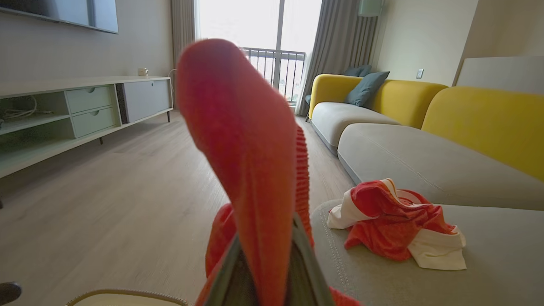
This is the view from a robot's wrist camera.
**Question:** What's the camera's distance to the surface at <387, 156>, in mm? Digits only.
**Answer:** 1077

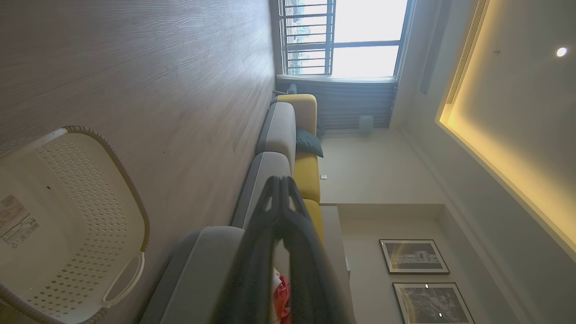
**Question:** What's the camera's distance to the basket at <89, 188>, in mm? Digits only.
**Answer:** 430

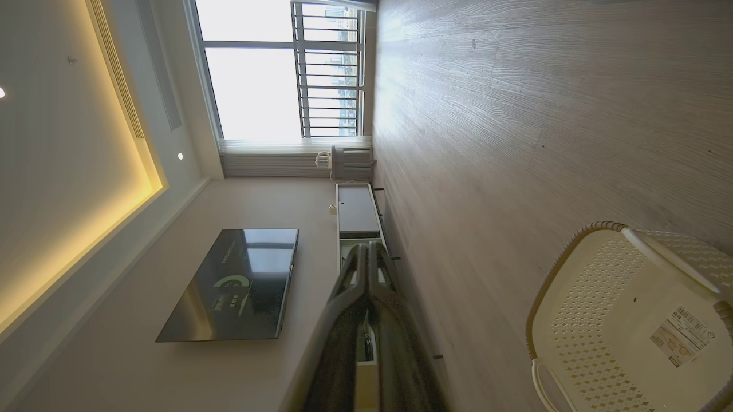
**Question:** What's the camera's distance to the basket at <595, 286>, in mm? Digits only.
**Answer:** 420

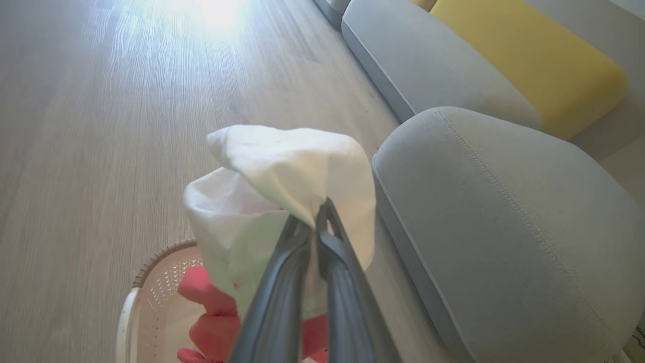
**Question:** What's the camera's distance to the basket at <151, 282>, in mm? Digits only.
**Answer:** 308

